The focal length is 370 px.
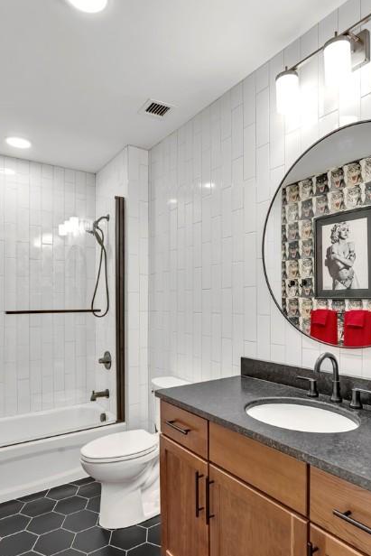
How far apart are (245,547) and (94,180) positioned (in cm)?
324

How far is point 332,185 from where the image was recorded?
5.12 ft

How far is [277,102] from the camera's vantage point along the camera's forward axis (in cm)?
173

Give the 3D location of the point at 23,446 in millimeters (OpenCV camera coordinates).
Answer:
(-1106, 1149, 2490)

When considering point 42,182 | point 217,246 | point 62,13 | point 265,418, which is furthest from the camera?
point 42,182

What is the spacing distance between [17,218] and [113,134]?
3.74 feet

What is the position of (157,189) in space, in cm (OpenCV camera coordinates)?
(-22, -68, 296)

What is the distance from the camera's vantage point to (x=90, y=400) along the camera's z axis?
3.19 m

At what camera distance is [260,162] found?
196cm

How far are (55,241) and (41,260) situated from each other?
0.68ft

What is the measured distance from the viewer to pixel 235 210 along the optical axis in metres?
2.12

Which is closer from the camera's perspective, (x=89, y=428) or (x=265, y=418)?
(x=265, y=418)

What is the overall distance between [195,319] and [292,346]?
830 millimetres

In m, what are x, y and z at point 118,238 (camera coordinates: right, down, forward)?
(-0.54, -0.31, 3.05)

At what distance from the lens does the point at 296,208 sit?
1.72 metres

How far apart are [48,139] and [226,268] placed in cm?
178

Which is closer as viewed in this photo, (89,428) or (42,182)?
(89,428)

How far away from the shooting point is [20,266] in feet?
10.5

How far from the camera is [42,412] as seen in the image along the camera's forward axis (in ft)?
10.3

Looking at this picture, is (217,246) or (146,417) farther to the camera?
(146,417)

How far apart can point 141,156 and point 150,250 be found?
76 centimetres

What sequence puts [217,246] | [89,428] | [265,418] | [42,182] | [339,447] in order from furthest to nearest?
[42,182], [89,428], [217,246], [265,418], [339,447]

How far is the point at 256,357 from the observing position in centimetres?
190
